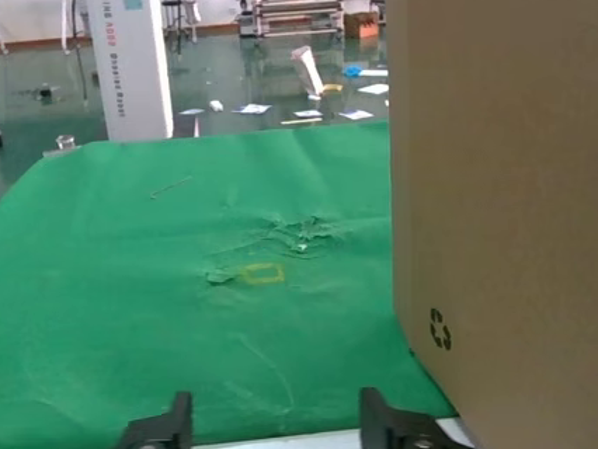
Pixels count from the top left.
Input: Is the separation between point x=223, y=435 and the camera under 60 cm? Return JSON.
Output: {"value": true}
Input: At what distance from the camera does point x=101, y=163 appear in cm? Return JSON.
Output: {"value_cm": 74.4}
Input: I'm wondering how far point x=475, y=351 is from point x=545, y=336. Report lengths in cm. Return JSON.
Output: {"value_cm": 6.3}
Input: Compared with point x=545, y=336, is point x=475, y=351 closer to the camera? Return JSON.
Output: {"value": false}
Input: How far apart, point to point, are point x=553, y=187 and point x=101, y=163 in cm? Return JSON.
Output: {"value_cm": 64.7}
